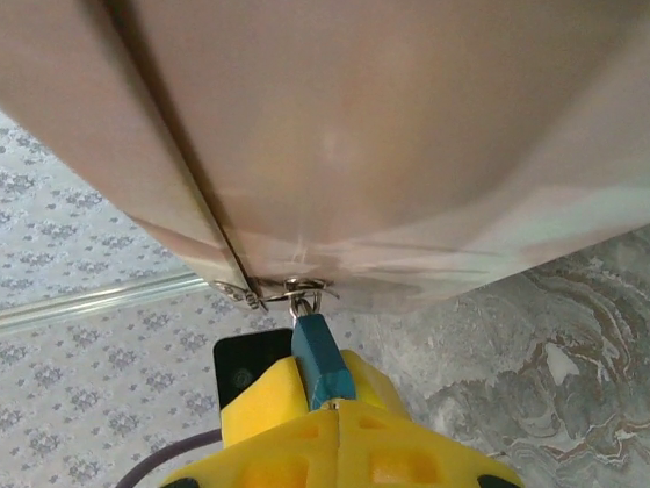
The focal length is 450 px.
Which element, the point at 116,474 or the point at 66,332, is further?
the point at 66,332

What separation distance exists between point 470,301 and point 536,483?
10.4 cm

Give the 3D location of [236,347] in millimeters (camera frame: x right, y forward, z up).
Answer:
(-42, 214, -49)

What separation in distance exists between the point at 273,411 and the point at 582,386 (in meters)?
0.134

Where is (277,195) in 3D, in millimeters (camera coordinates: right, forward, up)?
(-8, 76, 8)

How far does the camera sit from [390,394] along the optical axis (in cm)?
13.2

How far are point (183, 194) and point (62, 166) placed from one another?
0.635 metres

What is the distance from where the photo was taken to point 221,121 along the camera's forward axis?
0.054 m

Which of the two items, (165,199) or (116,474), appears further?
(116,474)

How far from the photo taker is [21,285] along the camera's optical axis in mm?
791

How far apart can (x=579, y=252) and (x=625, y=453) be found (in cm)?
7.6

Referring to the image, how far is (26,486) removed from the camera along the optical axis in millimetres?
713

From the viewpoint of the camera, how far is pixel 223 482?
0.207 ft

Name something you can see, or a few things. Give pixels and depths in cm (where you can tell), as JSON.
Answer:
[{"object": "padlock", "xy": [324, 357], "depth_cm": 11.3}, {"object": "pouch", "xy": [424, 128]}]

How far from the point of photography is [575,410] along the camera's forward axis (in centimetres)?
18.7

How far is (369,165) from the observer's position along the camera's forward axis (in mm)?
65

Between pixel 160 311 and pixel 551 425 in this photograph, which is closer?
pixel 551 425

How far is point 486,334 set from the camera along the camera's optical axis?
258 mm
